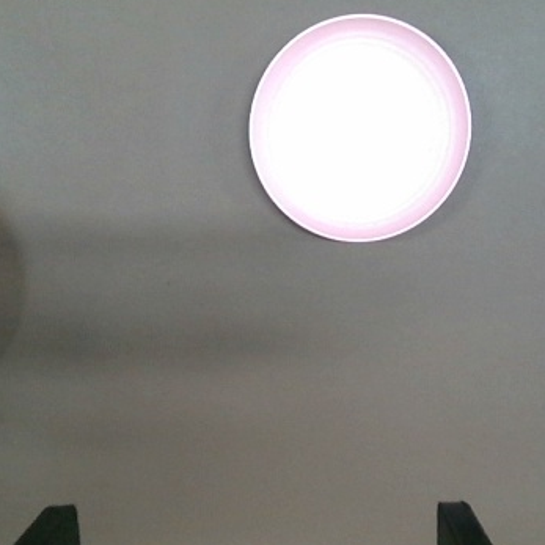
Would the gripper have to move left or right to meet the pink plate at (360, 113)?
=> Should be right.
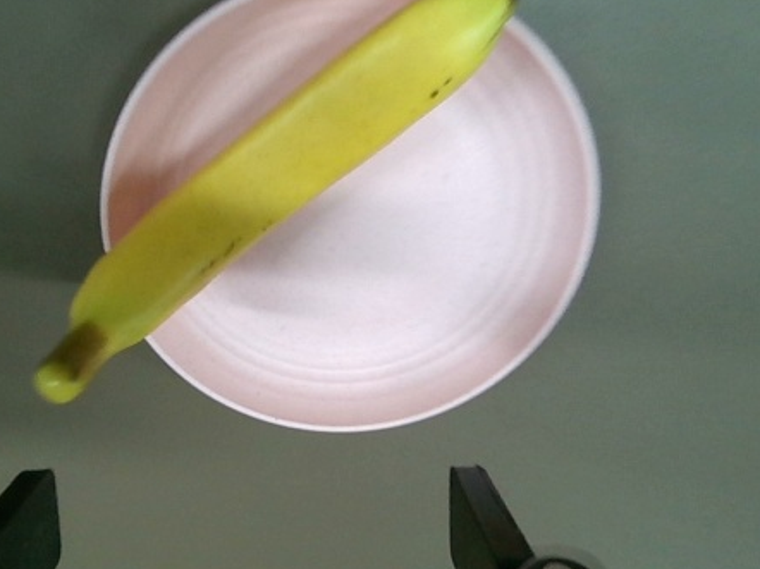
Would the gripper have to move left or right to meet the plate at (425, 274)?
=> Should be right.
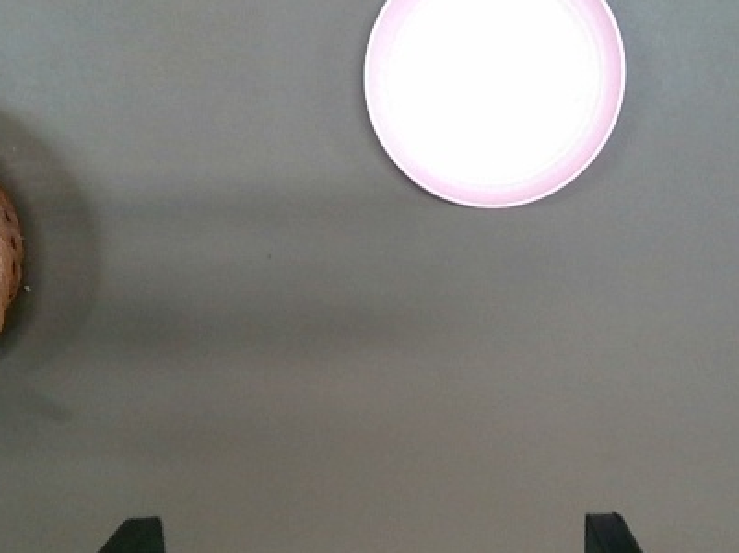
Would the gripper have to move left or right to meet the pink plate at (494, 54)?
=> Should be right.
